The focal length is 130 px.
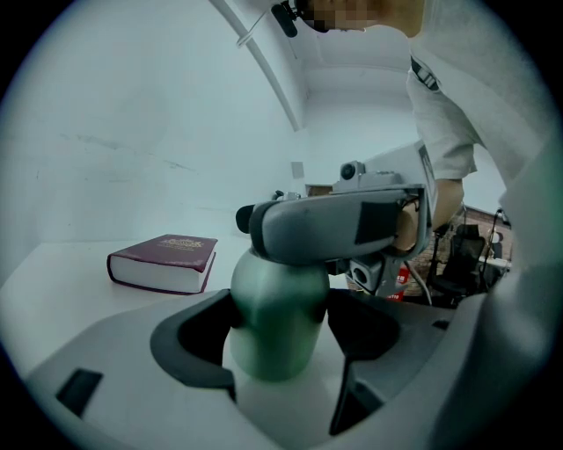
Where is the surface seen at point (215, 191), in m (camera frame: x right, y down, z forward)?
(-0.329, -0.173, 0.615)

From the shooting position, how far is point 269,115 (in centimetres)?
96.1

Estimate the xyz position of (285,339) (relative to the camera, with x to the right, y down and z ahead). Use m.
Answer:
(0.003, 0.081, 0.077)

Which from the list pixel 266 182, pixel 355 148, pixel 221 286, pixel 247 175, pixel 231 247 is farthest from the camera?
pixel 355 148

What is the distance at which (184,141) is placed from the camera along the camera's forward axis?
413mm

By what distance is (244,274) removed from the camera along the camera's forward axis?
9.1 cm

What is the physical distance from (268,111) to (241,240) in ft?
3.60

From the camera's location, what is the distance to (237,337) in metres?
0.09

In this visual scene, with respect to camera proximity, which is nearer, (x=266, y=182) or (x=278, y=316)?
(x=278, y=316)

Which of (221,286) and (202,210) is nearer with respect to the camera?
(221,286)

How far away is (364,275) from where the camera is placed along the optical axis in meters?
0.11

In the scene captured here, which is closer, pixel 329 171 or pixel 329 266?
pixel 329 266

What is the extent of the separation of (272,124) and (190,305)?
1.36 meters

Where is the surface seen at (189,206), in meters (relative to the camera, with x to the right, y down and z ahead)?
(-0.387, -0.079, 0.498)

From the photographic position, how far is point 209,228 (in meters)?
0.61

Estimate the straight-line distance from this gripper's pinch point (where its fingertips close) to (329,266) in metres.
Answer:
0.07

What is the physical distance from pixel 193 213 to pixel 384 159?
2.093 ft

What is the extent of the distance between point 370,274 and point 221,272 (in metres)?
0.27

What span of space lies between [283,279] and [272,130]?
1312mm

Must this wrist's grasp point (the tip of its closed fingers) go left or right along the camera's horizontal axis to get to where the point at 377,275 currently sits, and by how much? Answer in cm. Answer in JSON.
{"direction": "right", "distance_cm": 8.0}

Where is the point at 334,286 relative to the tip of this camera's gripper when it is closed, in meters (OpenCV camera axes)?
(0.108, 0.079, 0.150)

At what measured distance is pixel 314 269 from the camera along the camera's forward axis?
0.298ft

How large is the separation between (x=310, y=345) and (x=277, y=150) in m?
1.38

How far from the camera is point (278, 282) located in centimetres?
8.0

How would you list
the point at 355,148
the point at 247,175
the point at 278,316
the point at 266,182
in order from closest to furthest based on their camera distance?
1. the point at 278,316
2. the point at 247,175
3. the point at 266,182
4. the point at 355,148

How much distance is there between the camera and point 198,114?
0.43 m

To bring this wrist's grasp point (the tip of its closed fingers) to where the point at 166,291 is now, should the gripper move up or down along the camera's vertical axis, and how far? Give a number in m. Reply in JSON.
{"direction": "down", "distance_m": 0.042}
